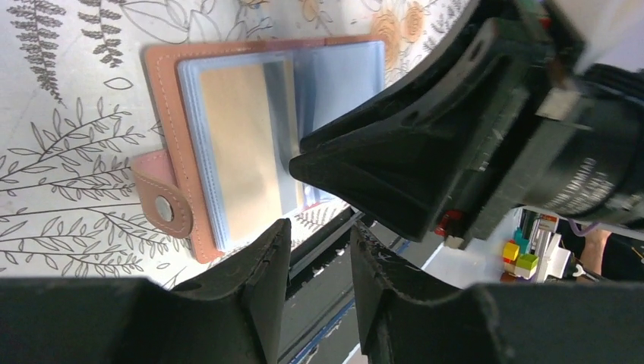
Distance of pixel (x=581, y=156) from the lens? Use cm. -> Somewhere near 11.9 cm.
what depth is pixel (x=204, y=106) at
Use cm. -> 14.8 cm.
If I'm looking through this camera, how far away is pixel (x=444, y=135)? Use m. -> 0.123 m from the camera.
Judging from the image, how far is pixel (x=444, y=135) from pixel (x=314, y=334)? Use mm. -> Straight line: 205 mm.
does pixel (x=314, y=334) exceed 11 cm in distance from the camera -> Yes.
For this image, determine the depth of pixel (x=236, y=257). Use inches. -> The camera is 3.8 in from pixel (x=236, y=257).
